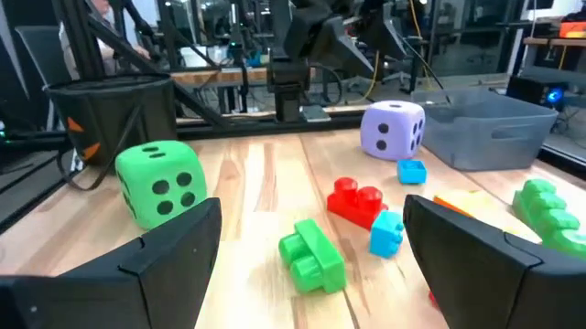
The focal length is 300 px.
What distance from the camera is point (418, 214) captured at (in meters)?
0.096

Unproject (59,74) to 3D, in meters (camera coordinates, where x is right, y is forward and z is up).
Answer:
(-1.454, 1.854, 0.548)

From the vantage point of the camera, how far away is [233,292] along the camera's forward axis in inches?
9.95

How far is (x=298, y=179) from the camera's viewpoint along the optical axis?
0.435 m

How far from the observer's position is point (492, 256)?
0.218 ft

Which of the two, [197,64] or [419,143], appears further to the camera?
[197,64]

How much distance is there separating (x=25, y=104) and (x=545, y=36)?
4.356 metres

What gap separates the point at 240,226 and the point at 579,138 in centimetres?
337.5

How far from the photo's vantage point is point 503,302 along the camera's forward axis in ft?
0.210

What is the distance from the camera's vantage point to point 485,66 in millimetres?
4843

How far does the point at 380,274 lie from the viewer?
26.4 centimetres

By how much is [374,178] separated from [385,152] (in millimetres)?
73

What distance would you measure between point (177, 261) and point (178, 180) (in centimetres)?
27.1

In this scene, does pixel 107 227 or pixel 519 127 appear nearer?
pixel 107 227

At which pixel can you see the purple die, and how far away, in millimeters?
(393, 129), 458 millimeters

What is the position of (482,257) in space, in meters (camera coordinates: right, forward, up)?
(0.045, 0.069, -0.022)

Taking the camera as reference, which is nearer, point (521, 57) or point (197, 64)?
point (197, 64)

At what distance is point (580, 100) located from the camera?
273.5 cm
